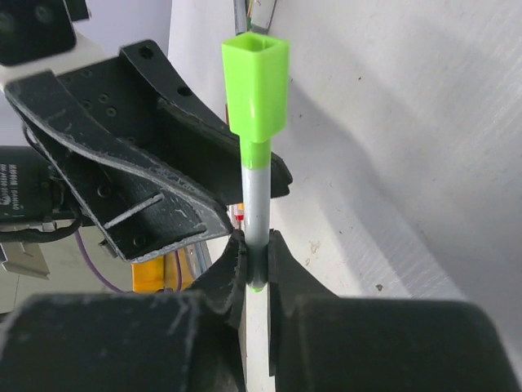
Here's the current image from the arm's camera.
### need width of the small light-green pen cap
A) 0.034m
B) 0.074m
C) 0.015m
C)

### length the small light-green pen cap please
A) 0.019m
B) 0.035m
B)

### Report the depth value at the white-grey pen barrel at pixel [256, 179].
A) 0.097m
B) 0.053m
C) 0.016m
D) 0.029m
A)

